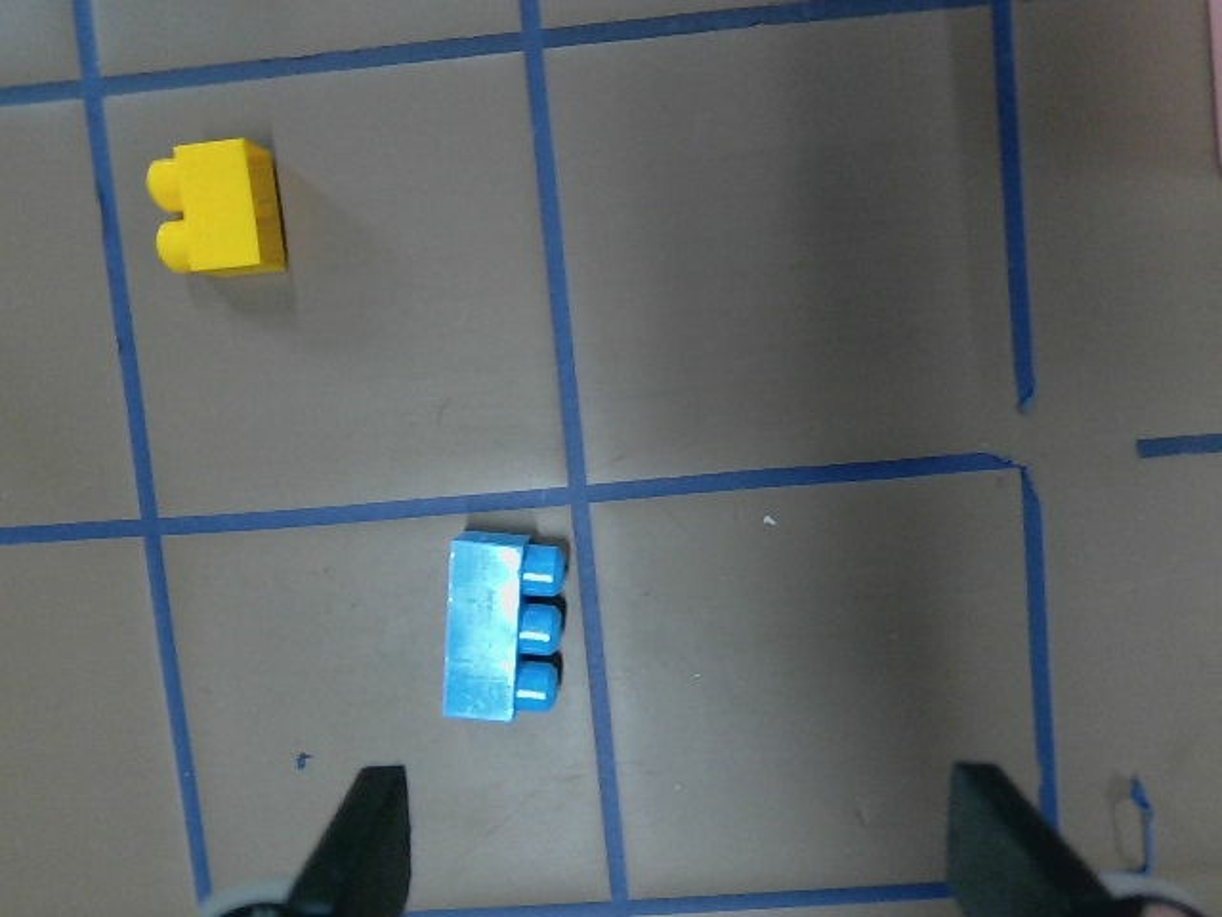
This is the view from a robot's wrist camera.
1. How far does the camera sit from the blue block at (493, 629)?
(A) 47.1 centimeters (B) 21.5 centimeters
A
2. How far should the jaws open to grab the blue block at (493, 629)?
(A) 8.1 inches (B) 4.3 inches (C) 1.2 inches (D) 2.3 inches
D
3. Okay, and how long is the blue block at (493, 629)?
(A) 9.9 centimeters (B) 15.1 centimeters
A
